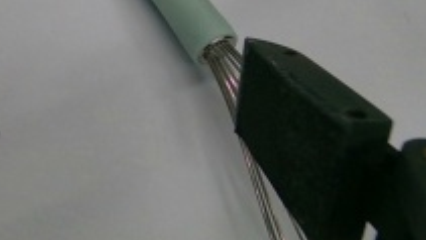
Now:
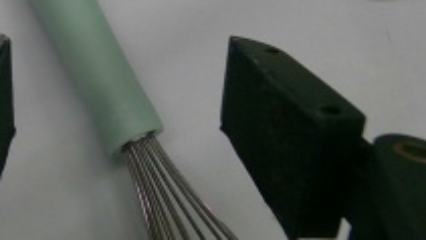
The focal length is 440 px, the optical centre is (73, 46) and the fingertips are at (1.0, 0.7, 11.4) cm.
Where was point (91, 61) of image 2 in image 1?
out of view
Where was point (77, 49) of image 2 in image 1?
out of view
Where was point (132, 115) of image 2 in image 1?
[211, 25]
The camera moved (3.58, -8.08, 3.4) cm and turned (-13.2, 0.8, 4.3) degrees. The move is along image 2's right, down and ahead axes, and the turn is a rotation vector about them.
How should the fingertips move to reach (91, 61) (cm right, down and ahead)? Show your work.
In image 1: out of view, so can't triangulate
Depth ≈ 16.3 cm
Right of the camera = (x − centre x) × depth ÷ focal length = (91 − 73) × 16.3 ÷ 440 = 0.7 cm
Down from the camera = (y − centre y) × depth ÷ focal length = (61 − 46) × 16.3 ÷ 440 = 0.6 cm
From the fingertips = (right, down, depth) − fingertips = (0.7, 0.6, 16.3) − (1.0, 0.7, 11.4) = (-0.3, -0.1, 4.9) cm
Is that point where the fingertips would close? no
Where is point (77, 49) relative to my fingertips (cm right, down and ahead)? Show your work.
In image 1: out of view, so can't triangulate
Depth ≈ 16.7 cm
Right of the camera = (x − centre x) × depth ÷ focal length = (77 − 73) × 16.7 ÷ 440 = 0.2 cm
Down from the camera = (y − centre y) × depth ÷ focal length = (49 − 46) × 16.7 ÷ 440 = 0.1 cm
From the fingertips = (right, down, depth) − fingertips = (0.2, 0.1, 16.7) − (1.0, 0.7, 11.4) = (-0.8, -0.6, 5.3) cm
Is that point where the fingertips would close? no
